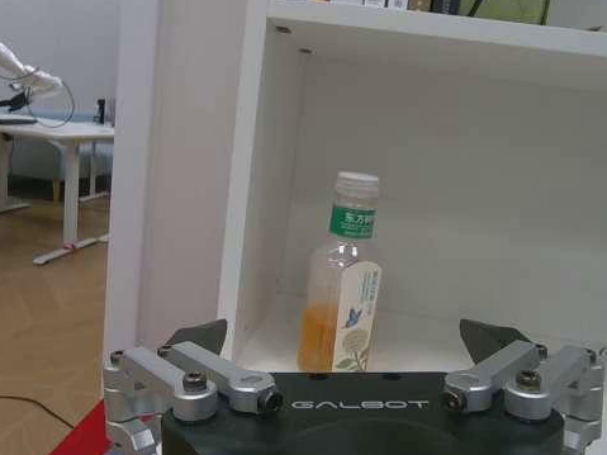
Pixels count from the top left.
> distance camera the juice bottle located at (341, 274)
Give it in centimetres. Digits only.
45.0
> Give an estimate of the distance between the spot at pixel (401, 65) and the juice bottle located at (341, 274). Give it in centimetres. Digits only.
29.5
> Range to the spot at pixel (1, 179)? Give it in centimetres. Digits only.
367.1
